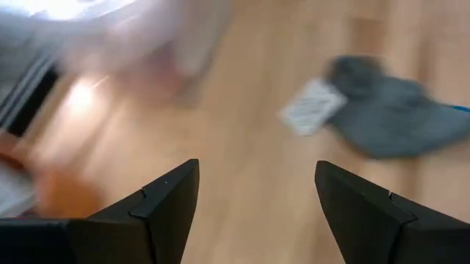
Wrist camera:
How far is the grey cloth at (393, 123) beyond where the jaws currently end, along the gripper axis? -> approximately 11.1 cm
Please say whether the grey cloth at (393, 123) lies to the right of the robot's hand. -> yep
